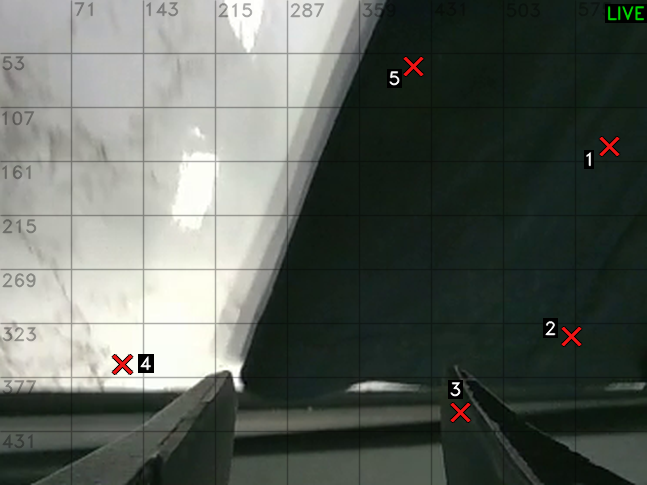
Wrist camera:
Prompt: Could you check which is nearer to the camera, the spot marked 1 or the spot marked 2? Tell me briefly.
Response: I'd say the spot marked 1.

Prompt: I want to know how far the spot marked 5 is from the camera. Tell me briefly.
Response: About 16.5 cm.

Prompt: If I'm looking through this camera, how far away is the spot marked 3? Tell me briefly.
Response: I'd say 12.2 cm.

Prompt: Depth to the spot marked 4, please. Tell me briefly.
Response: Depth: 18.9 cm.

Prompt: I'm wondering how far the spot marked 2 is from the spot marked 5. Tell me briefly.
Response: Roughly 13.7 cm in a straight line.

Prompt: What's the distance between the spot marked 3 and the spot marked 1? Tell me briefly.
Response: Just about 11.6 cm.

